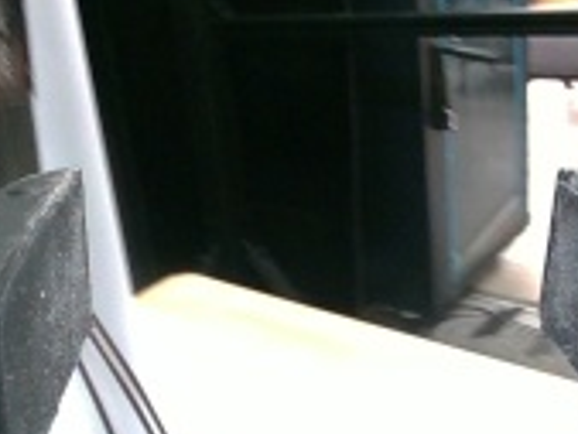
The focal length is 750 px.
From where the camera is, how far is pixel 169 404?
1.696ft

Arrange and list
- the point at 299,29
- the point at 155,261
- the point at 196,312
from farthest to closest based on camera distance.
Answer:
1. the point at 155,261
2. the point at 299,29
3. the point at 196,312

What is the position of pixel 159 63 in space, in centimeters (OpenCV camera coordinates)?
(-27.5, -32.5, 154.7)

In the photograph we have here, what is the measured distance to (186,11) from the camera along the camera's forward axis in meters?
1.512

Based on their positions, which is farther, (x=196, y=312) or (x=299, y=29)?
(x=299, y=29)

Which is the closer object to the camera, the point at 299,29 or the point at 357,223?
the point at 299,29

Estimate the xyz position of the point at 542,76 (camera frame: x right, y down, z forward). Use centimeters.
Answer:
(118.3, -66.0, 350.9)

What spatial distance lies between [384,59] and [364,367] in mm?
1155

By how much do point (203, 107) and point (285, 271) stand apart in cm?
45.8

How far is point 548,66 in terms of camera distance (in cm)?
343.9

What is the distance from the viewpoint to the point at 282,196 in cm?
173.3

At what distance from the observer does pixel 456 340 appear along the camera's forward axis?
74.09 inches

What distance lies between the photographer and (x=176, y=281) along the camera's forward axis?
0.745m

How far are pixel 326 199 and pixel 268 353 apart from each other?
1.125 m

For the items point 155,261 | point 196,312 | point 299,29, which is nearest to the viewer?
point 196,312

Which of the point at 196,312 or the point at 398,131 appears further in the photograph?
the point at 398,131

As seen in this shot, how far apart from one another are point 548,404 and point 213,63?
1231 millimetres

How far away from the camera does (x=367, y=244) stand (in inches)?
70.22

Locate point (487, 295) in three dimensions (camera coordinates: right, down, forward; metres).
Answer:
(0.546, 0.216, 2.091)

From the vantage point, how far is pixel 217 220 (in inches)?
66.86

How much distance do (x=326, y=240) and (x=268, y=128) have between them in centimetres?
29.0

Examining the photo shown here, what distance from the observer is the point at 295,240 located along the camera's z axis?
1.760 m

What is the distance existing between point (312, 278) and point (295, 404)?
1.279 m
